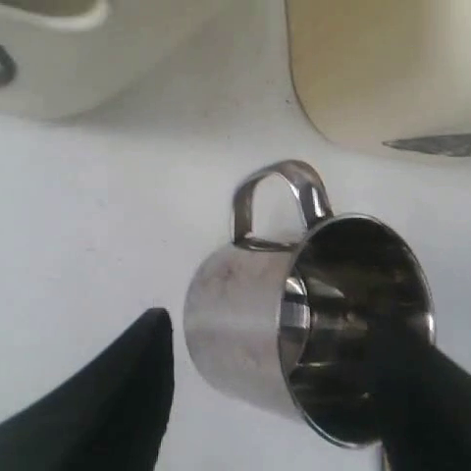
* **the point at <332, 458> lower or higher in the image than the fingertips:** lower
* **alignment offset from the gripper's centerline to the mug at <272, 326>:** 0.1 inches right and 1.0 inches down
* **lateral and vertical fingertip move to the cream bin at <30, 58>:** 2.7 inches left and 2.5 inches up
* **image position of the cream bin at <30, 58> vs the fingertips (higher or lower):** higher
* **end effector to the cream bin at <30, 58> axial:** 1.8 inches
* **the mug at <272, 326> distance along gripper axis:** 1.8 inches
